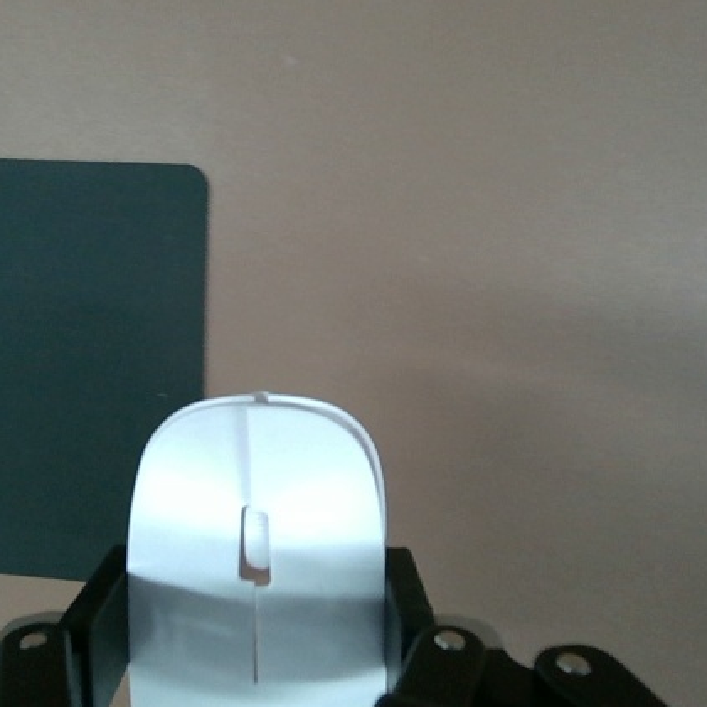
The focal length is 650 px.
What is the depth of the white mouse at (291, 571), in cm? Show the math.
Actual span ≈ 5.5 cm
Opposite edges: (128, 573), (384, 570)
Span in pixels = √((384 − 128)² + (573 − 570)²) = 256 px
Depth = focal length × actual span / span in pixels = 650 × 5.5 / 256 = 14.0 cm
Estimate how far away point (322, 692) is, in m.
0.140
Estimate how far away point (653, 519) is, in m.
0.300
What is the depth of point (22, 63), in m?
0.288
